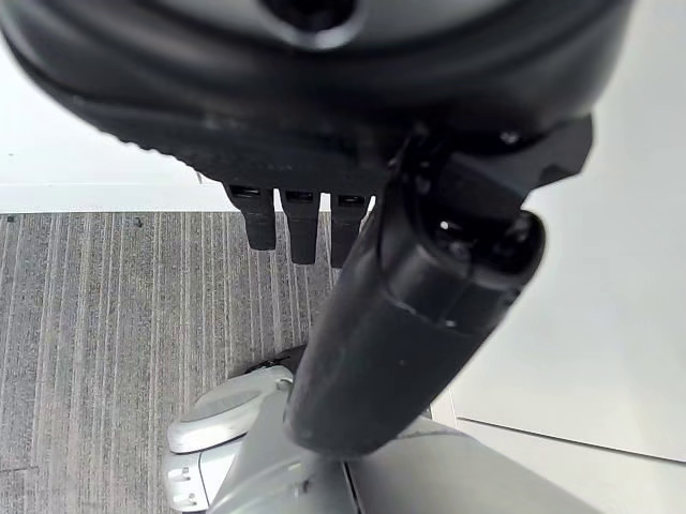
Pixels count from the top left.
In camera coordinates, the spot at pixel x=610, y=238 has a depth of 24.9 centimetres.
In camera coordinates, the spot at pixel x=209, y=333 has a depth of 58.6 centimetres.
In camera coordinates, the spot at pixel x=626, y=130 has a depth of 22.8 centimetres.
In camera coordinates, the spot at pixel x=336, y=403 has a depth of 6.7 centimetres.
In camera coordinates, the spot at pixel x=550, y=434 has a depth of 33.7 centimetres.
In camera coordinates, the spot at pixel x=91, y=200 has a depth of 58.4 centimetres.
